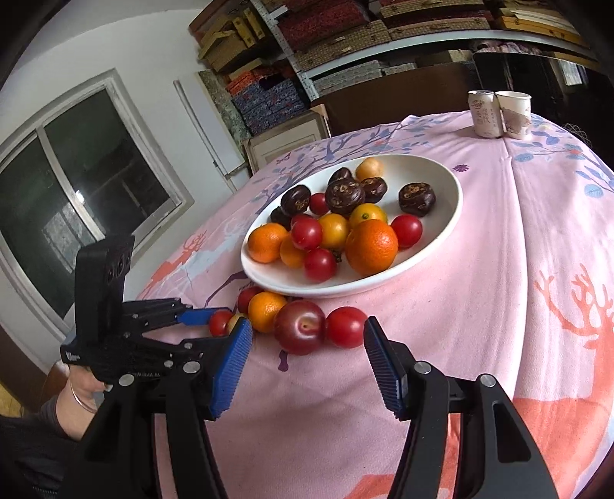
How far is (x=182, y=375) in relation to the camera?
68 millimetres

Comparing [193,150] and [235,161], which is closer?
[193,150]

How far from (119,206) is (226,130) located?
0.894 m

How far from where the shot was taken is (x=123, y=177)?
3.450ft

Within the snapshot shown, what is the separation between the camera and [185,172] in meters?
1.256

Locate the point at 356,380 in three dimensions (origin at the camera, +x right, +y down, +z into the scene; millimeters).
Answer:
(31, 78, 139)

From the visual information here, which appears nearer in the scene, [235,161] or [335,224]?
[335,224]

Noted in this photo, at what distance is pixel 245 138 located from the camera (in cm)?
154.3

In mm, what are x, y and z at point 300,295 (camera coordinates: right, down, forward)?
(-6, 25, 175)

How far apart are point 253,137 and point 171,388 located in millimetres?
1704

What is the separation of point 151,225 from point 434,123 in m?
1.468

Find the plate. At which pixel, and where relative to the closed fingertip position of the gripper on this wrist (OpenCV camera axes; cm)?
(445, 230), offset (10.0, -6.0, 2.4)

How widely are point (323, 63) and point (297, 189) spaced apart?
1186 millimetres

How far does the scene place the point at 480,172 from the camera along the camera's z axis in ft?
0.782

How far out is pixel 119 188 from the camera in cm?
104.6

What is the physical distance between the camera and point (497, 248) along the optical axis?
15.4cm

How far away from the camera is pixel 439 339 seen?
132 mm

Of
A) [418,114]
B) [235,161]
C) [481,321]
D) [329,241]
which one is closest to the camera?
[481,321]

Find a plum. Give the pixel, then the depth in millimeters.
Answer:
(299, 326), 156 millimeters
